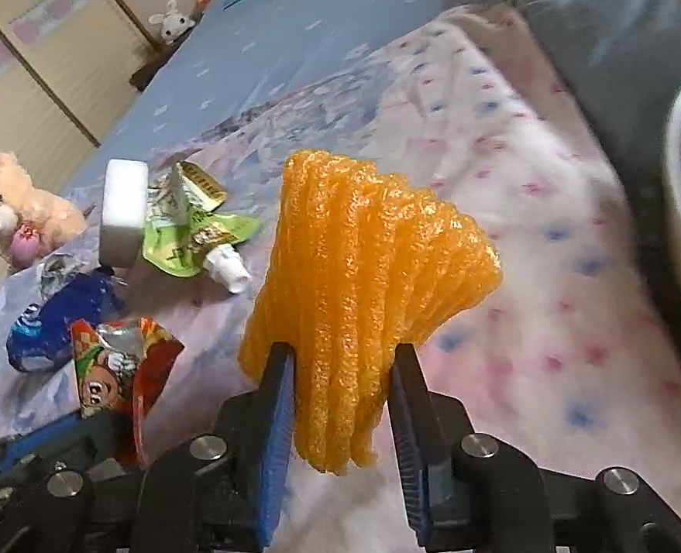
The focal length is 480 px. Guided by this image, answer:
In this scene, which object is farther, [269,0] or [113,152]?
[269,0]

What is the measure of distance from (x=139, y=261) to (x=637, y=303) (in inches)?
13.70

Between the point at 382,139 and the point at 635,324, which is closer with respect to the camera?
the point at 635,324

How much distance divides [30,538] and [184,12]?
2.64 meters

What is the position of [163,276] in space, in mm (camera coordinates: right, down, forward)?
(-125, 1, 324)

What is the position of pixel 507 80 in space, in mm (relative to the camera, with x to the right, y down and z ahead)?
(104, -120, 266)

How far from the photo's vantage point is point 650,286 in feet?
0.46

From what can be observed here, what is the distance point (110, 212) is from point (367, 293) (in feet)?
0.72

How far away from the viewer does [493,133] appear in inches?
8.82

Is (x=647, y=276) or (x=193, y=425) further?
(x=193, y=425)

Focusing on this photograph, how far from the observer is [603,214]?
0.17 m

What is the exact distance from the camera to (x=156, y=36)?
224.4cm

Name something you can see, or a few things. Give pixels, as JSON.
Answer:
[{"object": "orange foam fruit net", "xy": [359, 276]}]

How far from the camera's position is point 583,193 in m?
0.18

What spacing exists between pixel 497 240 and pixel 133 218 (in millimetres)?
208

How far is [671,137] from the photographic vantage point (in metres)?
0.14

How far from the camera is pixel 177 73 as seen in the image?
49.21 inches

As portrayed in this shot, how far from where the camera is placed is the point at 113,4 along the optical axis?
209.5cm
